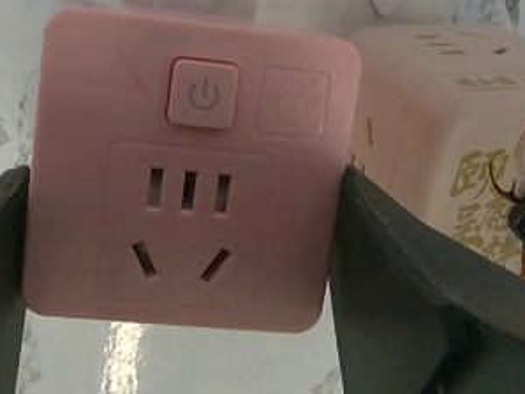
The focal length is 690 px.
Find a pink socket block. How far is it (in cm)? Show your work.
Pixel: (191, 150)
Endpoints: (34, 156), (340, 185)
Span in the image = sqrt((340 - 34)^2 + (185 - 156)^2) = 307 px
Actual span ≈ 5.7 cm
Distance from the camera = focal length * actual span / span in the image = 690 * 5.7 / 307 = 12.8 cm
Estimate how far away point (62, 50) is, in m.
0.122
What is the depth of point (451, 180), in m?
0.161
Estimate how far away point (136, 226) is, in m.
0.128
